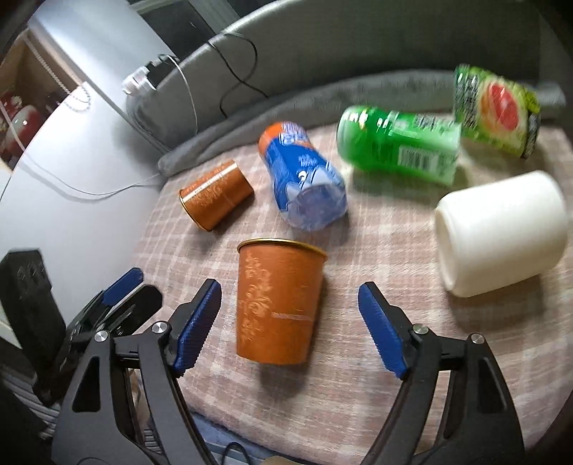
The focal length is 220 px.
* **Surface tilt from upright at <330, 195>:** 2°
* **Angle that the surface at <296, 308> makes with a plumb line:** 30°
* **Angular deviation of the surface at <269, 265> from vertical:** 65°
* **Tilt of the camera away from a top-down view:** 41°
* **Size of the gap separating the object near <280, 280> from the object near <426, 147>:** 9 centimeters
